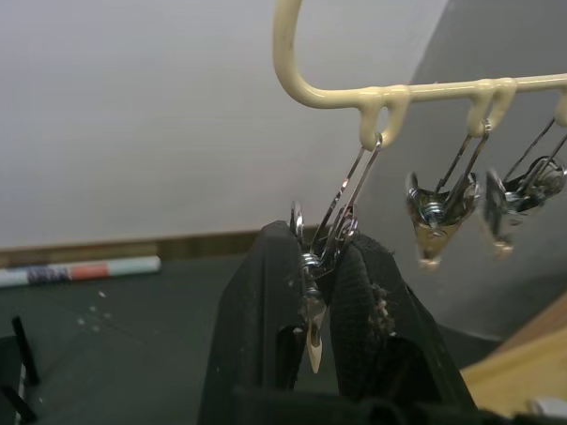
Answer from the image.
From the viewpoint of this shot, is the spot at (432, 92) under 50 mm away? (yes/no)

no

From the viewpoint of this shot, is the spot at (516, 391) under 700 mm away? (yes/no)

yes

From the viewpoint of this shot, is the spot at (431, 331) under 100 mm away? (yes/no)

yes

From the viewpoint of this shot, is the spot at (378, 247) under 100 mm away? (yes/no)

yes

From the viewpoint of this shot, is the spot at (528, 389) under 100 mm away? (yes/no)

no

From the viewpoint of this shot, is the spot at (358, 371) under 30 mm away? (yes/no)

no

